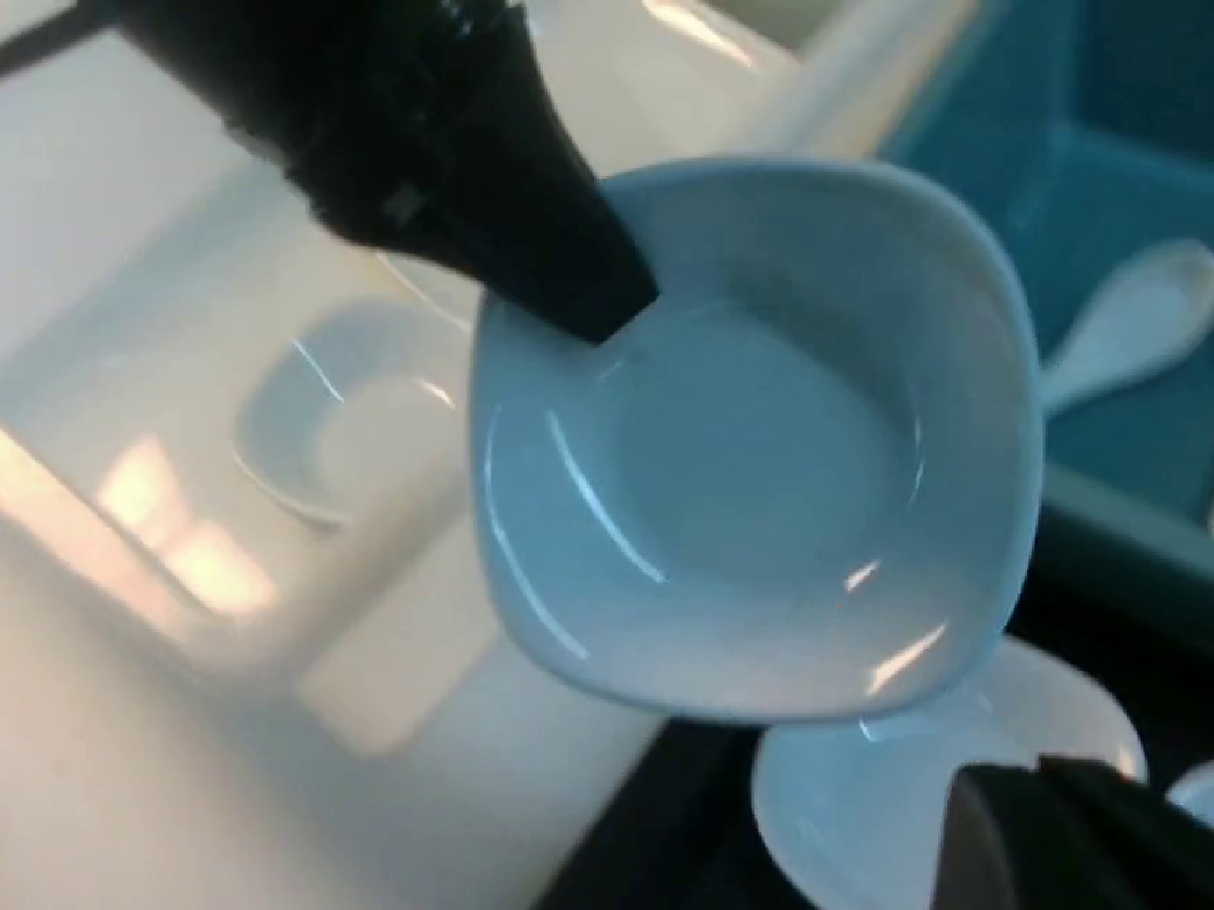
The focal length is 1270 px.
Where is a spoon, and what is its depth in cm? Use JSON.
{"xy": [1144, 323], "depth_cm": 55.4}
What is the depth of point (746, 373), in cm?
30.8
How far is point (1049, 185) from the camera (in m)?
0.622
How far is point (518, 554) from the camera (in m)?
0.304
